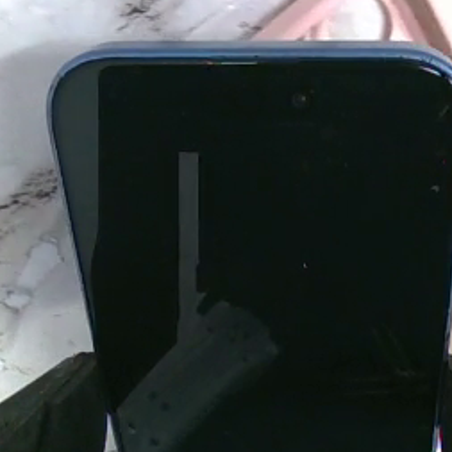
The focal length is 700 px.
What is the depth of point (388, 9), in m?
0.162
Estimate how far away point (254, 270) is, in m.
0.128
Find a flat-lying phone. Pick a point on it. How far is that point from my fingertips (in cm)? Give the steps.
Where the fingertips would meet: at (274, 374), depth ~ 14.9 cm
Flat-lying phone: at (261, 188), depth ~ 12.0 cm
Ahead = object depth - fingertip depth = 12.0 - 14.9 = -2.9 cm
Right of the fingertips ~ -0.1 cm
Down from the fingertips ~ -3.5 cm
Total distance = sqrt(ahead**2 + right**2 + down**2) = sqrt((-2.9)**2 + (-0.1)**2 + (-3.5)**2) = 4.5 cm
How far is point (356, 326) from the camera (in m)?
0.134
